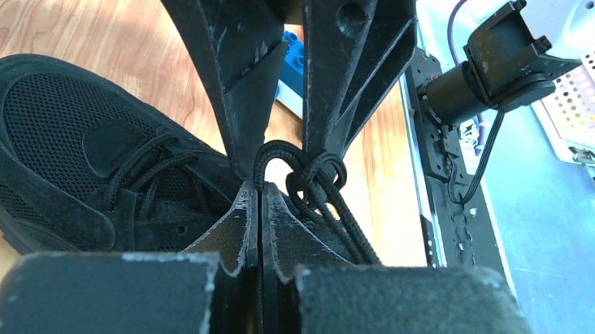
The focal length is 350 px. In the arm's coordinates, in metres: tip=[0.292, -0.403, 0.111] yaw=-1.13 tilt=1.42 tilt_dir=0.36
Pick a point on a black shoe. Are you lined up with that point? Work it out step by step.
Black shoe: at (93, 178)
Spot straight below the gripper: (191, 241)
Gap right in the image: about -0.065 m
Gap up in the image: about 0.004 m
Image right, in the arm's axes = (cos(yaw), sin(yaw)) = (cos(-1.13), sin(-1.13)) = (0.427, -0.904)
Image up, in the arm's axes = (-sin(yaw), cos(yaw)) = (0.904, 0.427)
Move = gap right * image right + gap up * image up = -0.065 * (0.427, -0.904) + 0.004 * (0.904, 0.427) = (-0.024, 0.060) m
Target = tip + move = (0.292, -0.403) + (-0.024, 0.060) = (0.268, -0.343) m
Length of the move = sqrt((-0.024)^2 + 0.060^2) = 0.065 m
Lined up (within 0.02 m)? 0.065 >= 0.02, so no
